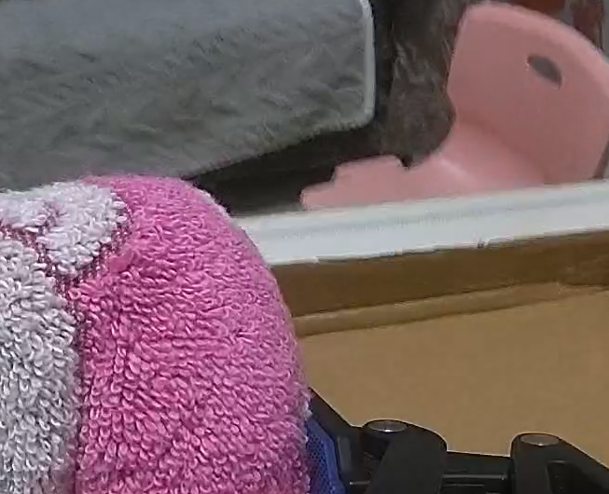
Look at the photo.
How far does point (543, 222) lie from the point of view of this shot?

The image puts point (543, 222) at a depth of 46.0 centimetres.

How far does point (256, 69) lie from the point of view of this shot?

The image puts point (256, 69) at a depth of 99.2 centimetres.

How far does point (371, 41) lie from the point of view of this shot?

The image puts point (371, 41) at a depth of 101.9 centimetres.

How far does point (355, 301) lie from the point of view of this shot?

The image puts point (355, 301) at a depth of 36.2 centimetres.

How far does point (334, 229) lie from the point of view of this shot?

The image puts point (334, 229) at a depth of 44.2 centimetres.

